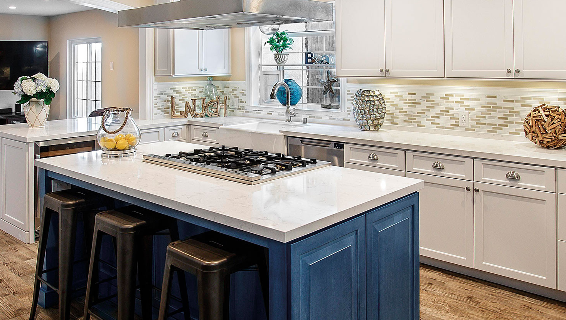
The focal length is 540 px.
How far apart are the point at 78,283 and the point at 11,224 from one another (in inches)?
66.7

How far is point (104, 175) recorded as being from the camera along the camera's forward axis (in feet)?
9.01

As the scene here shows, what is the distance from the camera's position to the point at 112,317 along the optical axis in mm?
3074

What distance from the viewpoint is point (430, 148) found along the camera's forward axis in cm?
391

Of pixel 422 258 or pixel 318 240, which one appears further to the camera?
pixel 422 258

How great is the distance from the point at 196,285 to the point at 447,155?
2.06 m

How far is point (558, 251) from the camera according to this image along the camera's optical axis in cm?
342

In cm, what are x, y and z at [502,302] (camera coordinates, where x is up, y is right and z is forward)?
(-89, 136, 351)

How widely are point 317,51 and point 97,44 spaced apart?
4.47 m

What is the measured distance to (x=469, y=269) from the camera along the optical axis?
3.91 meters

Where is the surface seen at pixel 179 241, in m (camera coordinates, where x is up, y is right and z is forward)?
(-0.33, -0.42, 2.15)

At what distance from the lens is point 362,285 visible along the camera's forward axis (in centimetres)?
225

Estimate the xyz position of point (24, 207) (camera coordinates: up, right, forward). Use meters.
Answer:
(-0.39, -2.16, 4.37)

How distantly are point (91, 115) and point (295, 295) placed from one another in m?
4.91

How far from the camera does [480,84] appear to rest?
440 cm

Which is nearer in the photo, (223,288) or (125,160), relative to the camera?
(223,288)

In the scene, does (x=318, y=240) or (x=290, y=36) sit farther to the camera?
(x=290, y=36)

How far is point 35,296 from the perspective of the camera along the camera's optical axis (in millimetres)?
2933

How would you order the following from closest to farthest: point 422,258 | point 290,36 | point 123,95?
point 422,258, point 290,36, point 123,95

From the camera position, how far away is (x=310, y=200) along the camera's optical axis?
227 centimetres

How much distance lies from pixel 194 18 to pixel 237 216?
51.4 inches

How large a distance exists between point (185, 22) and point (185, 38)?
289 centimetres

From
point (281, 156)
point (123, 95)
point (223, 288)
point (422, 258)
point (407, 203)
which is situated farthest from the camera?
point (123, 95)
